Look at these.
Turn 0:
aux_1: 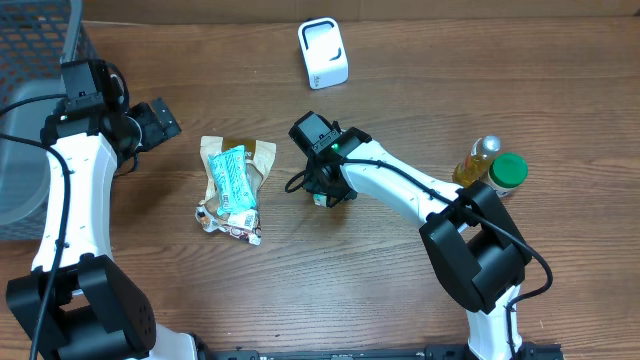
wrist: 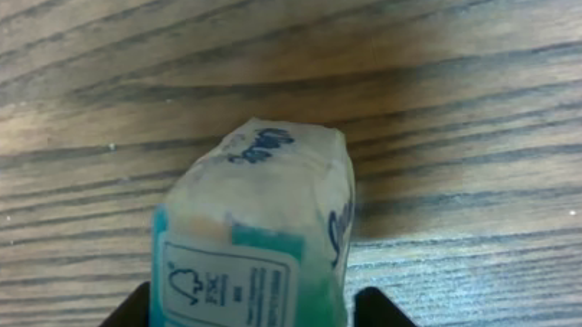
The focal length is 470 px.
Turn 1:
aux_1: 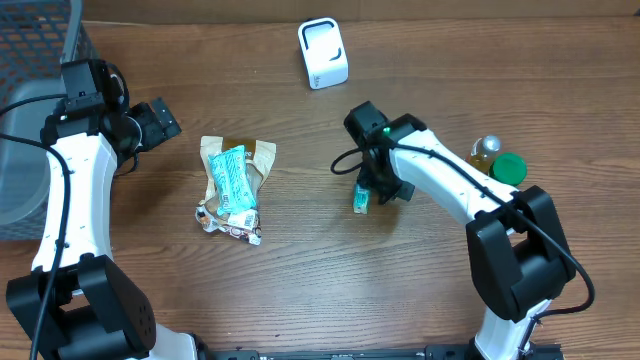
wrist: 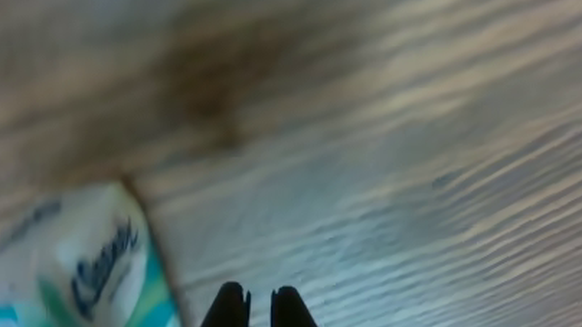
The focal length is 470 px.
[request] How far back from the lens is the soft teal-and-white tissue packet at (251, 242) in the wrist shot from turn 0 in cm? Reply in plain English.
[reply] The camera's distance to the soft teal-and-white tissue packet at (251, 242) in the wrist shot from turn 0 comes out to 7.0 centimeters.
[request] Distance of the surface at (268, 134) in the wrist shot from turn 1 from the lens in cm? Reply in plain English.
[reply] Relative to the camera, the surface at (268, 134) in the wrist shot from turn 1 sits at a depth of 12.3 centimeters.
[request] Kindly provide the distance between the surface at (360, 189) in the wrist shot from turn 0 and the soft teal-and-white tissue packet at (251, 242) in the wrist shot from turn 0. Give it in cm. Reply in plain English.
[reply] The Euclidean distance from the surface at (360, 189) in the wrist shot from turn 0 to the soft teal-and-white tissue packet at (251, 242) in the wrist shot from turn 0 measures 4.6 centimeters.
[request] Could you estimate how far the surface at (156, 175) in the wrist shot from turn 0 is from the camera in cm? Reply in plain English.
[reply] The surface at (156, 175) in the wrist shot from turn 0 lies at roughly 11.5 centimeters from the camera.
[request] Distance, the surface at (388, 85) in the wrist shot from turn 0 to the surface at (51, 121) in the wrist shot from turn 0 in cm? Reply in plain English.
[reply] The surface at (388, 85) in the wrist shot from turn 0 and the surface at (51, 121) in the wrist shot from turn 0 are 8.2 centimeters apart.
